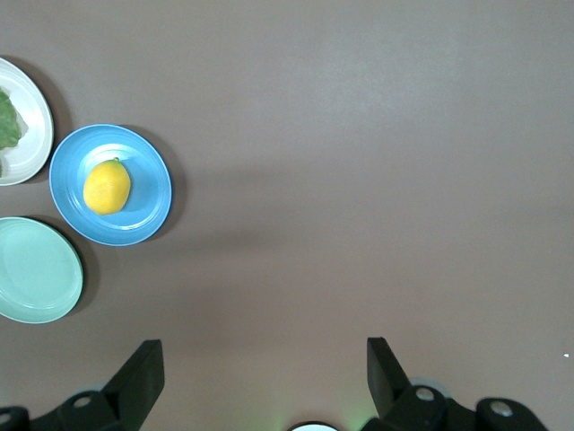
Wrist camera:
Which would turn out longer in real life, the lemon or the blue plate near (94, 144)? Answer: blue plate
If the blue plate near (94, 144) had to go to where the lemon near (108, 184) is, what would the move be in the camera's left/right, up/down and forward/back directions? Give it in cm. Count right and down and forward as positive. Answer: (4.9, 7.1, -4.7)
